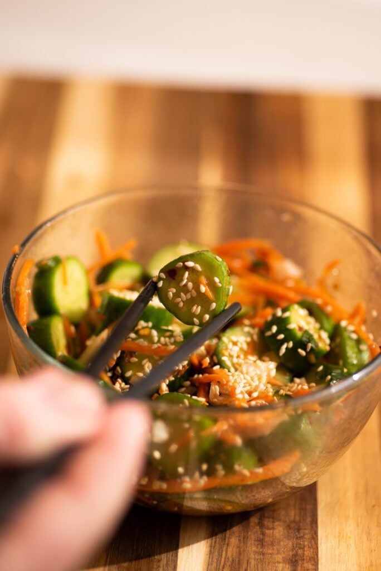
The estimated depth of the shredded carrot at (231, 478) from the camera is 40.1 cm.
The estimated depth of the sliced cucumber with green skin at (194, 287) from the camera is 44.1 cm.
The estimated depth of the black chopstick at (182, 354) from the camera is 38.1 cm.
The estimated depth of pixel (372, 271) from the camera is 50.6 cm.
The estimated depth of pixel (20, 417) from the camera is 31.8 cm.
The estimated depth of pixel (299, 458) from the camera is 41.1 cm.
